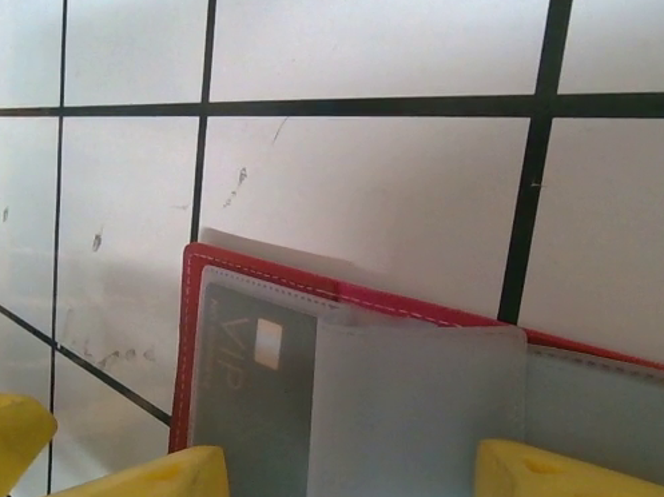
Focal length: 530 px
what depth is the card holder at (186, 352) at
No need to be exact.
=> roughly 16 cm
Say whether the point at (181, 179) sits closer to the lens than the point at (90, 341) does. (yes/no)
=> yes
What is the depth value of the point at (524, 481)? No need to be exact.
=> roughly 7 cm
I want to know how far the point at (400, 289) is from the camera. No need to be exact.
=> roughly 11 cm
